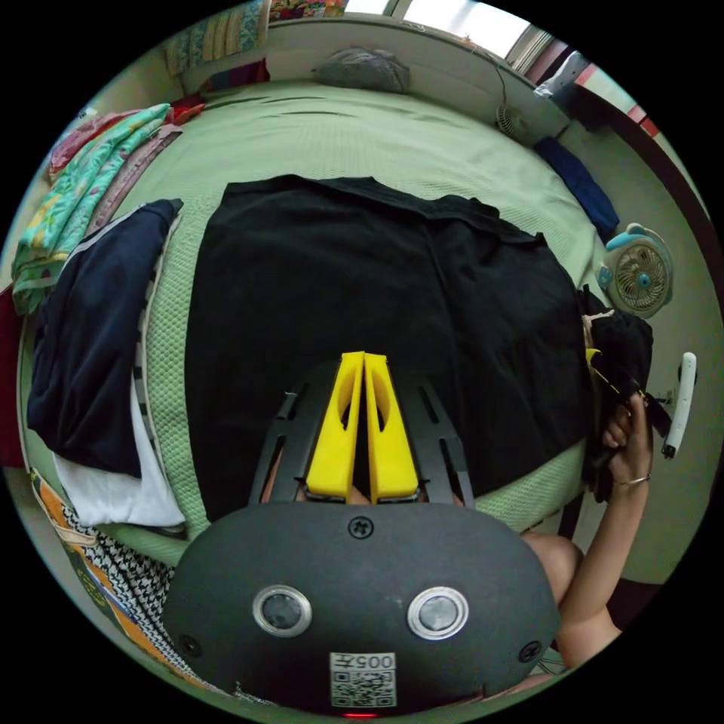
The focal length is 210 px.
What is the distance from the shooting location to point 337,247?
18.9cm

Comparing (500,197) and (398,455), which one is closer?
(398,455)

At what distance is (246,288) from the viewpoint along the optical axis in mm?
164

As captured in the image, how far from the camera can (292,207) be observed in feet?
0.604

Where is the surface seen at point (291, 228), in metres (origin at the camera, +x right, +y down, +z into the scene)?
(-0.075, -0.141, 0.180)

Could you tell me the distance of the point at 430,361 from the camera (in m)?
0.182

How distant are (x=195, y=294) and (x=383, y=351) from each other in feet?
0.586

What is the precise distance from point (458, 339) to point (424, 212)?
158 mm

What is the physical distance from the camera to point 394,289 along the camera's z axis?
0.196 metres

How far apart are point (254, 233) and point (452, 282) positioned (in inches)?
8.27

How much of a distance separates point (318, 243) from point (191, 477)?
25.7 cm

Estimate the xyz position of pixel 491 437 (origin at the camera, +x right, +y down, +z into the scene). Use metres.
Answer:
(0.129, 0.072, 0.186)

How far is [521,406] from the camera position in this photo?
19.6cm

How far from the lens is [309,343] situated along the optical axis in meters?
0.174

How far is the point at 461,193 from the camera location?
0.249 meters

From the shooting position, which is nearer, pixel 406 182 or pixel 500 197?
pixel 406 182

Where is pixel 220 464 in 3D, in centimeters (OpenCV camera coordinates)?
(-12.5, 8.4, 14.5)

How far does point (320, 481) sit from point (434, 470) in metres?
0.039

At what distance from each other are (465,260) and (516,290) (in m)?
0.091

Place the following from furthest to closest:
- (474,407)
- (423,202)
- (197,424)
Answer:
(423,202) → (474,407) → (197,424)

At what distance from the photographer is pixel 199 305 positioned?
14.7 cm

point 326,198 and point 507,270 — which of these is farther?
point 507,270

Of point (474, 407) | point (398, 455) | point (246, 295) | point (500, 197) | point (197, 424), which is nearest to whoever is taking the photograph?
point (398, 455)
